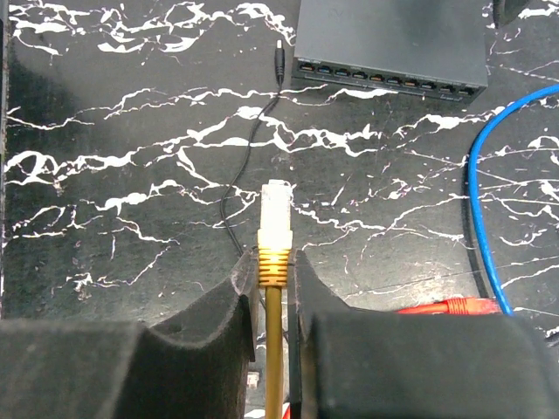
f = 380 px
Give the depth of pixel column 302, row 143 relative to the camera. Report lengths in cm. Somewhere near 30.0 centimetres.
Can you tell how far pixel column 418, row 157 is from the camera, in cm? Maybe 30.2 centimetres.
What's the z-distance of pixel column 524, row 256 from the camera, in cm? It's about 28.0 centimetres away.
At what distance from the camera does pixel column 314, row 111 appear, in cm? The camera is 31.0 centimetres from pixel column 314, row 111.
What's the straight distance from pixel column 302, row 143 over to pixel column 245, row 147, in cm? Looks like 4.5 centimetres.
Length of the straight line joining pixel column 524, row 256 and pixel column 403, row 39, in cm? That's roughly 19.6 centimetres.
